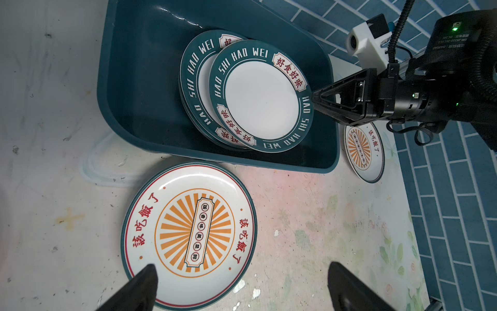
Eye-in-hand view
[request] Quick one: in the image, is the dark teal rectangular plastic bin at (x=151, y=29) right of the green-rimmed plate at (x=259, y=90) or left of it?
[reply] left
[request] Assuming the dark teal rectangular plastic bin at (x=151, y=29) stays put, should the green-rimmed plate at (x=259, y=90) be carried down or up in the picture to reach it?
[reply] up
